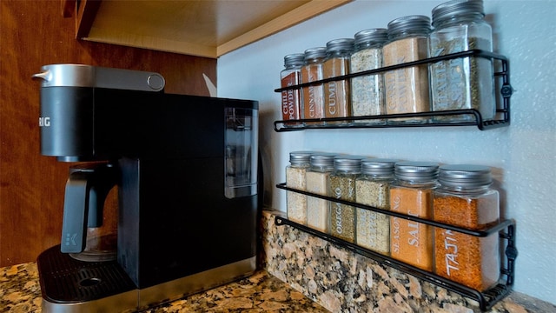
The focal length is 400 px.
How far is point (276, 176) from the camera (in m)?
0.66
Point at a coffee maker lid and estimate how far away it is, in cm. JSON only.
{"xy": [99, 76], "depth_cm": 46.9}
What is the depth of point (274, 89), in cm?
66.1
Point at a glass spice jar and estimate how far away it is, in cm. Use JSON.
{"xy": [467, 214], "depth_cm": 34.1}
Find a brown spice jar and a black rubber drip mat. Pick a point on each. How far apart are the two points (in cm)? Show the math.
Brown spice jar: at (413, 205), depth ≈ 37.9 cm
Black rubber drip mat: at (79, 278), depth ≈ 52.7 cm
Difference in the image plane ≈ 40.6 cm
Depth difference = 52.7 - 37.9 = 14.8 cm
Distance = √(difference in the image plane² + depth difference²) = √(40.6² + 14.8²) = 43.2 cm
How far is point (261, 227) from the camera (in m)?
0.64
